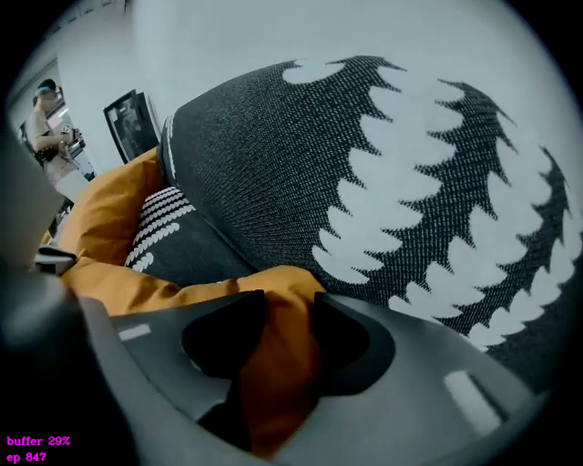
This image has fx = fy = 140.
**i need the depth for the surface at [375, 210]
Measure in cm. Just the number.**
6.5

